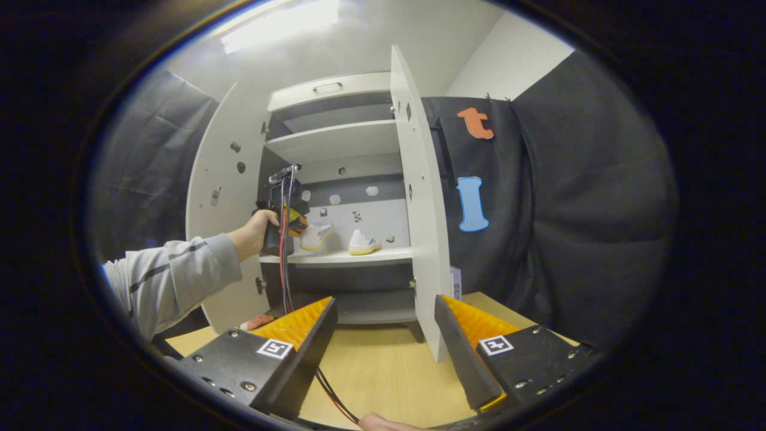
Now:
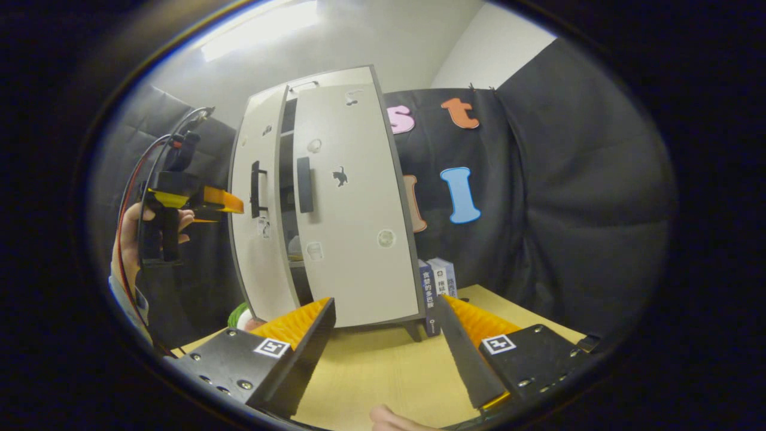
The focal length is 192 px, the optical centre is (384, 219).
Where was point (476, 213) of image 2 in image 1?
[485, 223]
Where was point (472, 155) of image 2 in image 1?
[485, 165]
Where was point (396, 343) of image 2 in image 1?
[399, 344]
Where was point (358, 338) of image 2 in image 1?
[362, 337]
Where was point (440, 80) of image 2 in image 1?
[456, 89]
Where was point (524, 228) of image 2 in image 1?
[529, 240]
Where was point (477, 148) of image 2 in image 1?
[490, 159]
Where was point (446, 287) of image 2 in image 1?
[452, 291]
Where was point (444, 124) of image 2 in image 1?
[460, 134]
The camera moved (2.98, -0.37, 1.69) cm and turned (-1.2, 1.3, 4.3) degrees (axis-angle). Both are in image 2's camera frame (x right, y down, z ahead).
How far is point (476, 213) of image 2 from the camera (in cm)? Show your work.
Same point in image 1: (485, 223)
Lens distortion: too large to triangulate
Depth ≈ 84.9 cm
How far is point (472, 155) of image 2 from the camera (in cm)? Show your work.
Same point in image 1: (485, 165)
Lens distortion: too large to triangulate
Depth ≈ 85.8 cm
